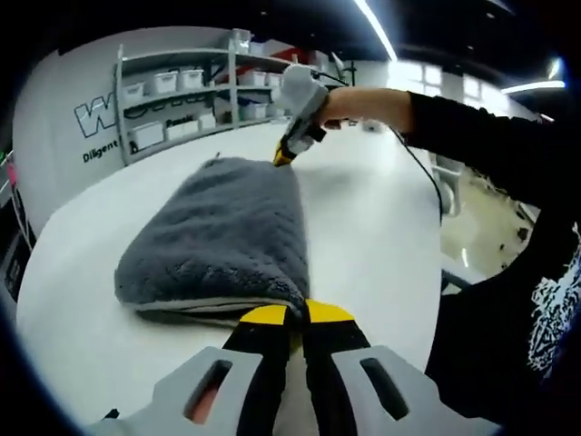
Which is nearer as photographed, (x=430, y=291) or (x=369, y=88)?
(x=430, y=291)

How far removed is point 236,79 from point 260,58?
0.520m

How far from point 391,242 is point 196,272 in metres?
0.188

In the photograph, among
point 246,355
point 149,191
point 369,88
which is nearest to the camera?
point 246,355

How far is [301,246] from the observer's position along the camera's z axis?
0.173m

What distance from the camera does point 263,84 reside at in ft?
8.275

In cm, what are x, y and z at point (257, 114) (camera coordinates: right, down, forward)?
(-59.0, -164.7, 275.5)

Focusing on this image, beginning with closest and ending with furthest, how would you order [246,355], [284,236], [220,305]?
[246,355] → [220,305] → [284,236]

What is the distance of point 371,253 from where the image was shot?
176mm

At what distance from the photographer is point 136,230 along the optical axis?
22.0cm

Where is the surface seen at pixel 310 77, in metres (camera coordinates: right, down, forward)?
(0.022, -0.193, 0.215)

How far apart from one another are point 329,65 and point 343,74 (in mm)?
4274

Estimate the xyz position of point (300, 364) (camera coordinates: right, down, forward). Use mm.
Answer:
(4, 91, 94)

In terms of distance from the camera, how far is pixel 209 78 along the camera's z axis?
2187mm

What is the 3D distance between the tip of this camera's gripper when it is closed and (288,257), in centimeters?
3.3

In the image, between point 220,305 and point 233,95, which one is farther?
point 233,95

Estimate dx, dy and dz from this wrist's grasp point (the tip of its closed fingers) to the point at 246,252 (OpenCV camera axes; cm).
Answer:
(-3.6, -2.3, 2.5)

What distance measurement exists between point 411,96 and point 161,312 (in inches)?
16.69

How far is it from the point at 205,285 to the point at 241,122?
2839 millimetres

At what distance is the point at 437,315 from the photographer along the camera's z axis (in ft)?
0.352

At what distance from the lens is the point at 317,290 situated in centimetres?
14.5

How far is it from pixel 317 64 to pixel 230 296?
17.669ft

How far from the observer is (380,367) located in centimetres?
5.2

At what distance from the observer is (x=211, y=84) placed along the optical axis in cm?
199.3

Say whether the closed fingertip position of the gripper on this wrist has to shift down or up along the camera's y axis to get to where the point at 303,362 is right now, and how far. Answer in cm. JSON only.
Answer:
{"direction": "down", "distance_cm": 4.0}

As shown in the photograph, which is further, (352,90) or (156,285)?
(352,90)

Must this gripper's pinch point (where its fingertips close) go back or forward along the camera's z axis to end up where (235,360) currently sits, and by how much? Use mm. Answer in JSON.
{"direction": "back", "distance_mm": 68}
